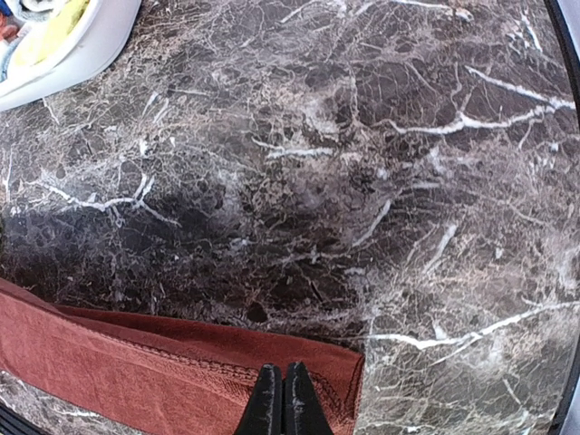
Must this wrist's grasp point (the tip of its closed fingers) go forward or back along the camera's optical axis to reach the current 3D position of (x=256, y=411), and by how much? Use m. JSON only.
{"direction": "back", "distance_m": 0.029}

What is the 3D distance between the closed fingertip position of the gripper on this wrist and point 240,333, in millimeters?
144

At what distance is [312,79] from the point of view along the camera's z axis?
221 millimetres

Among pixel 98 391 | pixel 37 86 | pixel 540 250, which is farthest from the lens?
pixel 98 391

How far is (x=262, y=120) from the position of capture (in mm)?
228

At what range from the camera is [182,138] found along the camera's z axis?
0.240 metres

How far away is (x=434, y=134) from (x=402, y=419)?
0.231m

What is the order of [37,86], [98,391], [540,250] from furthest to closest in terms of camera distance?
[98,391], [37,86], [540,250]

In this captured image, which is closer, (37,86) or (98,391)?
(37,86)

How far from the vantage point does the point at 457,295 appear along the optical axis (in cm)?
20.3

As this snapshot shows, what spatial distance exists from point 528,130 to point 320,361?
9.69 inches

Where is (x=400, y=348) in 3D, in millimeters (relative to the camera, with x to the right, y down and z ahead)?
(90, 100, 212)

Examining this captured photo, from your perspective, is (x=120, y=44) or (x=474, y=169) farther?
(x=120, y=44)

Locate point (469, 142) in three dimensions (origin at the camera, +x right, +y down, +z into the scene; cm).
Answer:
(14.2, -5.7, 20.0)

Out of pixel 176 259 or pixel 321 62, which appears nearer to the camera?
pixel 321 62

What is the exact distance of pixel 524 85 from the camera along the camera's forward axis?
0.188 metres

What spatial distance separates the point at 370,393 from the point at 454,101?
0.239m

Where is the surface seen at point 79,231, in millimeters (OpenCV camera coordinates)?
(-201, 13, 263)

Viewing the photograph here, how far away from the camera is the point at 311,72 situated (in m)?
0.220

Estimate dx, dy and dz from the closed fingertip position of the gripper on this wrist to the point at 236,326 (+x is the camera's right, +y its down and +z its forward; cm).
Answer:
(-3.7, 3.4, 14.1)

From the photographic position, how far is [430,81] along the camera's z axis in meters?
0.204

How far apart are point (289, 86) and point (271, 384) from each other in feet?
0.680

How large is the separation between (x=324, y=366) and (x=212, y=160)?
178 mm

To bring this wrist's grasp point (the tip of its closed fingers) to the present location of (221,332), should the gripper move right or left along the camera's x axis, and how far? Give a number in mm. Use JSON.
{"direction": "left", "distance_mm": 48}

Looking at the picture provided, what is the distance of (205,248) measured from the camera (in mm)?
238

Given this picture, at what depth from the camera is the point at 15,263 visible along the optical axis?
0.945ft

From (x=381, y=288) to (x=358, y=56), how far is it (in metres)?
0.177
